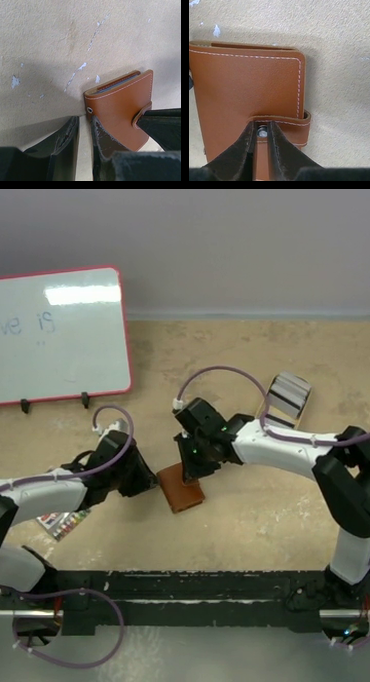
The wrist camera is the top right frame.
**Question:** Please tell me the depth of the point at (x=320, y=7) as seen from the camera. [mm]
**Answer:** approx. 132 mm

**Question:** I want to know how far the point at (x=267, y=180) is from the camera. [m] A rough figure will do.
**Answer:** approx. 0.18 m

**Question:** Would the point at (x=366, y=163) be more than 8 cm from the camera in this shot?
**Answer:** yes

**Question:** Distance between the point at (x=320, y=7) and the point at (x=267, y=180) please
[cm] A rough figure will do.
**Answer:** approx. 13 cm

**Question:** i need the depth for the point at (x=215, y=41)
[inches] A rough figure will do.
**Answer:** approx. 6 in

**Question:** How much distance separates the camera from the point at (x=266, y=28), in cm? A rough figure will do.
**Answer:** approx. 14 cm

